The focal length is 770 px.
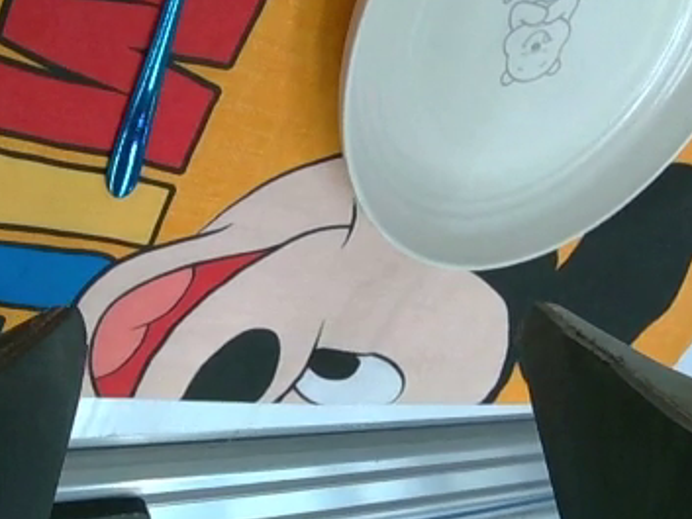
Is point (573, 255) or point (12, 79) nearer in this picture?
point (12, 79)

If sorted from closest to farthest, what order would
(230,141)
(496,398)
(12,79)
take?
(12,79) → (230,141) → (496,398)

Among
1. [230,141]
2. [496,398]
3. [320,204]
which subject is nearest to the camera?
[230,141]

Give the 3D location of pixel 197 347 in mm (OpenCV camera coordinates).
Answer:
(-62, 37, 318)

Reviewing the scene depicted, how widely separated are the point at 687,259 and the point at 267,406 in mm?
276

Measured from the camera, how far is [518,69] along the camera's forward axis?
0.306 m

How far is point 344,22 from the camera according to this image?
10.04 inches

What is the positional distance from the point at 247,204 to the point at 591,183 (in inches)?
6.47

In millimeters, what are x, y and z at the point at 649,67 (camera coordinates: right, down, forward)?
(132, -84, 339)

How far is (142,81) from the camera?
0.768 ft

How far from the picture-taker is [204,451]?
37.2 cm

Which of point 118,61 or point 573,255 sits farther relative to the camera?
point 573,255

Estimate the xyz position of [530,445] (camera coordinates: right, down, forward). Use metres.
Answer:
(0.125, 0.127, 0.537)

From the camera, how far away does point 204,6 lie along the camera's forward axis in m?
0.229

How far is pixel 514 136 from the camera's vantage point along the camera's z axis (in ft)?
1.081

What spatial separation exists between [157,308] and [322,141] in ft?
0.296

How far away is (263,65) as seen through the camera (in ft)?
0.823

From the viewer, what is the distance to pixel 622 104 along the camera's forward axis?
13.61 inches

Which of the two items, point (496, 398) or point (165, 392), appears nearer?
point (165, 392)

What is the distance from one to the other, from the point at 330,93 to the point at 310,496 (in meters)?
0.254

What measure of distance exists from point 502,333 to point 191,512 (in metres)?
0.189

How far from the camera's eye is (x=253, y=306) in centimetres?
32.0

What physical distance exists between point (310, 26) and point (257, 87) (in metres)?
0.027
